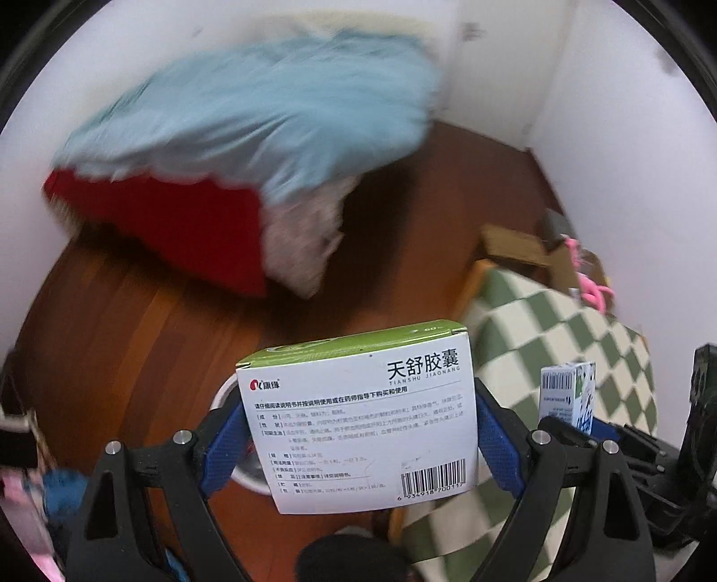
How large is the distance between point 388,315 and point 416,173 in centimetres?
91.1

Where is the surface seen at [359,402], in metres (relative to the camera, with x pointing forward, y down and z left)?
(0.091, 0.034, 0.001)

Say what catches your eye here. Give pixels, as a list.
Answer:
- bin (226, 394)

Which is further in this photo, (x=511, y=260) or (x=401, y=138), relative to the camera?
(x=511, y=260)

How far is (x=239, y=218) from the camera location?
1.795 ft

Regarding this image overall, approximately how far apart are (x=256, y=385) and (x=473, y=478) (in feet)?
0.308

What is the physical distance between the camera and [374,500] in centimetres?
8.9

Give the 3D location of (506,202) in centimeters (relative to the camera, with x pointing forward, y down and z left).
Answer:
(138.3, -60.2, -85.1)

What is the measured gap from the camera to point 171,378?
67.7cm

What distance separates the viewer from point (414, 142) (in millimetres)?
660

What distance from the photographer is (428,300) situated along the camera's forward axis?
927 mm

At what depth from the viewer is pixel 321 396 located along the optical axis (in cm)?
9.1

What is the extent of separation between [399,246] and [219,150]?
76.9 cm

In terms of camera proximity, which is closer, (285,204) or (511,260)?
(285,204)

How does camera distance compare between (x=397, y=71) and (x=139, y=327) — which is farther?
(x=397, y=71)

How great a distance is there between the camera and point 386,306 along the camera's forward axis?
893mm

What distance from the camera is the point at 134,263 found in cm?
86.7

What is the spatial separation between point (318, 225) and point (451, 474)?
0.505m
